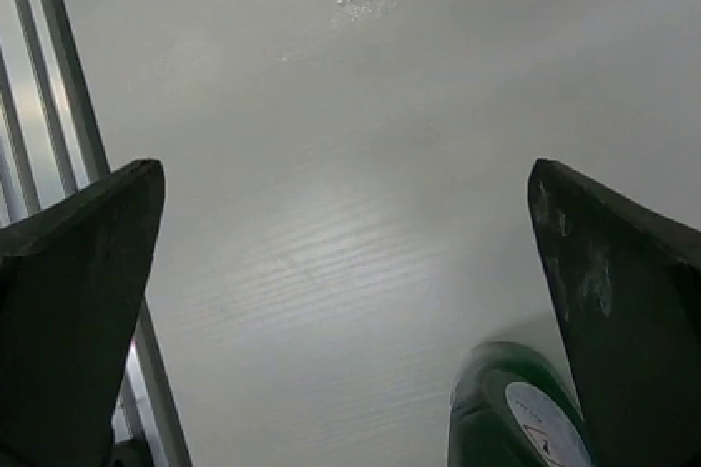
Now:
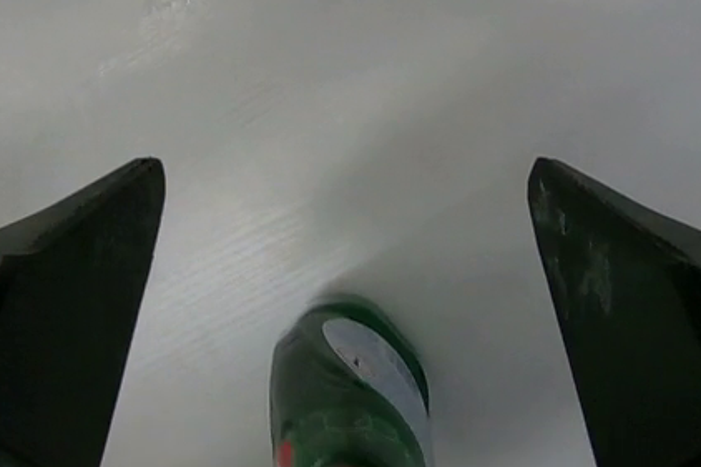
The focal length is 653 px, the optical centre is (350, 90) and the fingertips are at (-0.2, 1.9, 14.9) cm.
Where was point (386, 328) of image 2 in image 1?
[565, 398]
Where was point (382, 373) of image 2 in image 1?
[570, 462]
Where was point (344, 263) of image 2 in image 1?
[515, 311]
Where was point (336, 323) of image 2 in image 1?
[518, 388]
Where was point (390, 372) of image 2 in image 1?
[576, 460]
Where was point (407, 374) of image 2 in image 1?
[588, 461]
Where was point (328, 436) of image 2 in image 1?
out of view
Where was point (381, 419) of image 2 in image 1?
out of view
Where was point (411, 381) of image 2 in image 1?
out of view
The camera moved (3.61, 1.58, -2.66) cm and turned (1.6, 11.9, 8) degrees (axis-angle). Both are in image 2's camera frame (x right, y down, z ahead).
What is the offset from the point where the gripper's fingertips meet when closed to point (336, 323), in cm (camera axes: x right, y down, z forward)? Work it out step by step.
Same point in image 1: (518, 388)
Lens distortion: small
Corrected for the turn = (518, 388) rotated by (-1.6, -11.9, -8) degrees = (420, 382)
Shift in x = 420 - 336 = 84 px
Pixels from centre = 420 - 350 = 70 px
Depth = (focal length * move right - pixels from centre * move ahead) / shift = (653 * 3.61 - 70 * (-2.66)) / 84 = (2357.33 - (-186.2)) / 84 = 2543.53 / 84 = 30.3 cm
Right of the camera = (x - centre x) * depth / focal length = (336 - 350) * 30.3 / 653 = -0.6 cm
Down from the camera = (y - centre y) * depth / focal length = (323 - 90) * 30.3 / 653 = 10.8 cm
Offset = (right, down, depth) - fingertips = (-0.6, 10.8, 30.3) - (-0.2, 1.9, 14.9) = (-0.4, 8.9, 15.4) cm
Between the fingers? no
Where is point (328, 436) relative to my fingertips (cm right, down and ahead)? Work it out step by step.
Same point in image 1: out of view, so can't triangulate
Depth by eye ≈ 21.7 cm
Right of the camera = (x - centre x) * depth / focal length = (328 - 350) * 21.7 / 653 = -0.7 cm
Down from the camera = (y - centre y) * depth / focal length = (436 - 90) * 21.7 / 653 = 11.5 cm
Offset = (right, down, depth) - fingertips = (-0.7, 11.5, 21.7) - (-0.2, 1.9, 14.9) = (-0.5, 9.6, 6.8) cm
Between the fingers? no
